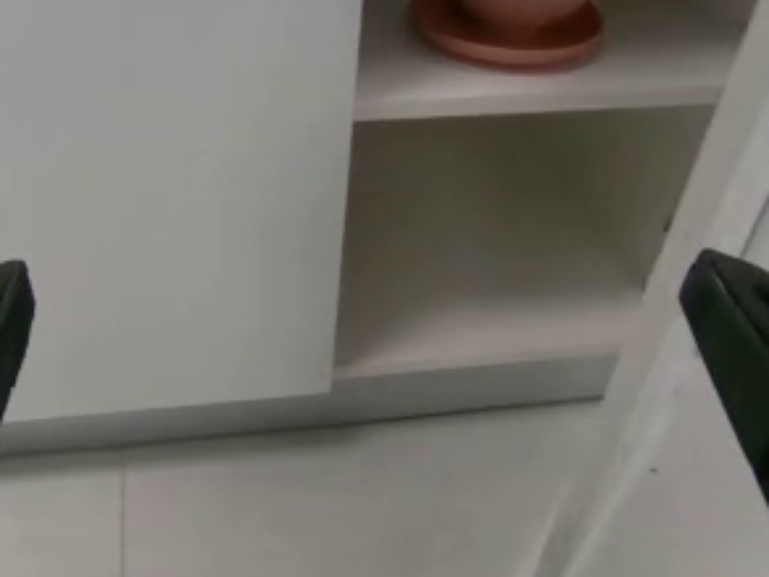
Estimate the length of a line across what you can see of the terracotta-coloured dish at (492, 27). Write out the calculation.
Real size ≈ 16.5 cm
Endpoints: (408, 13), (600, 46)
Size in the image = sqrt((600 - 408)^2 + (46 - 13)^2) = 195 px
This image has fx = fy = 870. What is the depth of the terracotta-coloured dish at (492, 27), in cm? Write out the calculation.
Depth = focal length * real size / size in the image = 870 * 16.5 / 195 = 73.6 cm
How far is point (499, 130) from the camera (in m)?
1.12
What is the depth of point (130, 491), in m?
0.88
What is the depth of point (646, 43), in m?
0.77
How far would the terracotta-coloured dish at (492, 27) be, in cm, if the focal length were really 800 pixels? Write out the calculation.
Depth = focal length * real size / size in the image = 800 * 16.5 / 195 = 67.7 cm
